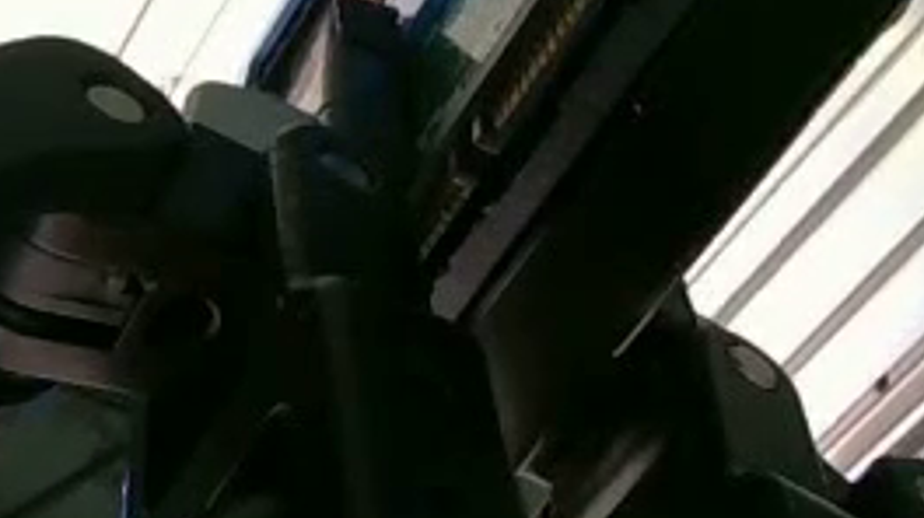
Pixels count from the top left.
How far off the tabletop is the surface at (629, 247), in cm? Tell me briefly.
It's 36.5 centimetres up.

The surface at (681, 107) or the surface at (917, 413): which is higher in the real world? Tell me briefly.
The surface at (681, 107) is higher.

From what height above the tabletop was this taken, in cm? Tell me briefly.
The camera is at 46.5 centimetres.

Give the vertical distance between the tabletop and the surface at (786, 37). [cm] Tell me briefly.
Its height is 36.5 centimetres.

